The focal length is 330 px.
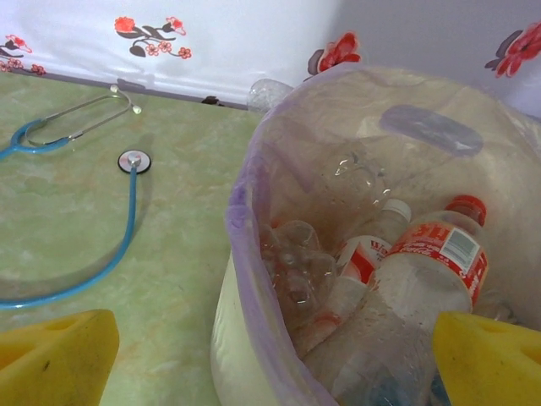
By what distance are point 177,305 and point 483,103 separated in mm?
366

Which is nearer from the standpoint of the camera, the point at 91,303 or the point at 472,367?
the point at 472,367

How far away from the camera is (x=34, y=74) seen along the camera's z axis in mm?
545

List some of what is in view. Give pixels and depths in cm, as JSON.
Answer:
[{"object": "blue stethoscope", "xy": [131, 203], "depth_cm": 44.2}]

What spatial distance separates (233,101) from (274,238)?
0.48 m

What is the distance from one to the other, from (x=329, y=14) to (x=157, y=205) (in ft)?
1.27

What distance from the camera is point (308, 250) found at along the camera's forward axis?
0.20 m

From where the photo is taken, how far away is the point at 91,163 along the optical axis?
18.51 inches

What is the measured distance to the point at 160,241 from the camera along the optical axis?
433 mm

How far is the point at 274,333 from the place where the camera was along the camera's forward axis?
0.367 feet

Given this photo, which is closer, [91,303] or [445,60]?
[91,303]

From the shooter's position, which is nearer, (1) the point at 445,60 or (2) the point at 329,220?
(2) the point at 329,220

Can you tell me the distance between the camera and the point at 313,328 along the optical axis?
189mm

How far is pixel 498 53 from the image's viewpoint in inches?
23.02

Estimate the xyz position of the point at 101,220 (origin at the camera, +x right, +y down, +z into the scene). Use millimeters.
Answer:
(-218, 23, 427)

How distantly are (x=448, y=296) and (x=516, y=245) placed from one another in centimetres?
12.7

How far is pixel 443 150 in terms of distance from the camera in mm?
285

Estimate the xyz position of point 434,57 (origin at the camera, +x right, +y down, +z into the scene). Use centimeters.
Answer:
(28.9, -25.7, 58.1)
